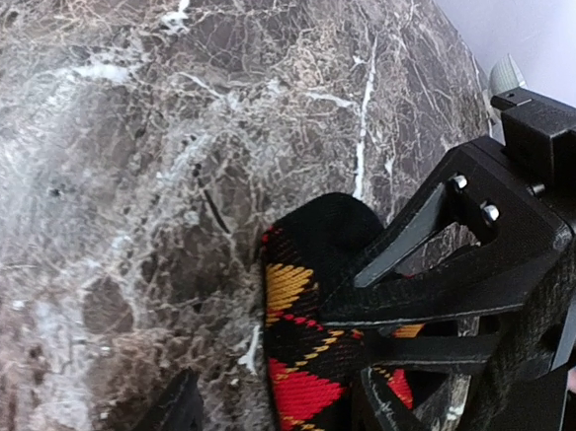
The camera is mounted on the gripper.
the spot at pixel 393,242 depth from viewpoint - 0.109 m
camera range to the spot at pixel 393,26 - 0.250 m
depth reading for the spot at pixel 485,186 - 0.093 m
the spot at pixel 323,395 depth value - 0.095 m
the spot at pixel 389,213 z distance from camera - 0.177 m
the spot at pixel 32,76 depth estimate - 0.081 m
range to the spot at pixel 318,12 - 0.184 m
